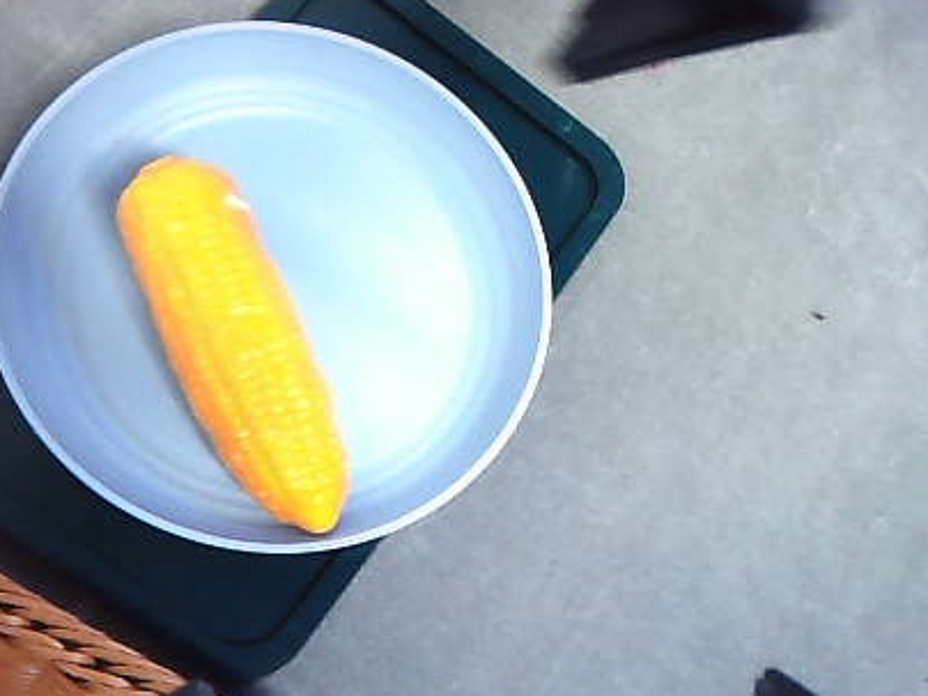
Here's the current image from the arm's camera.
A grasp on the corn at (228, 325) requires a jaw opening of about 4.7 centimeters.
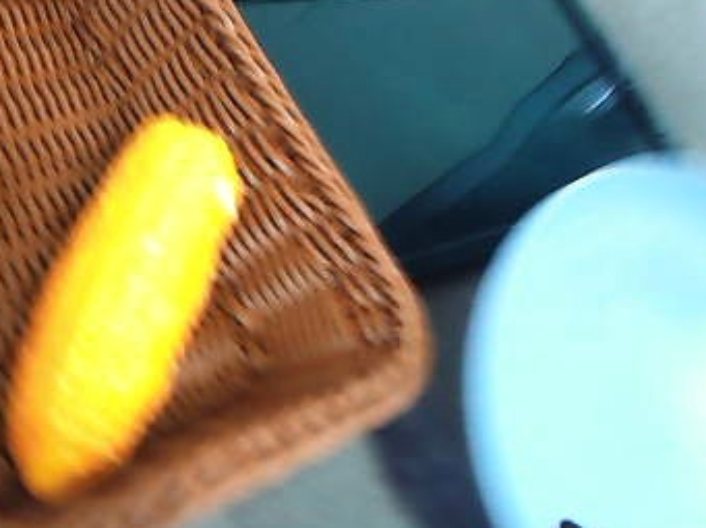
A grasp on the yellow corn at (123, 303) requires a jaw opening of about 4.7 centimeters.
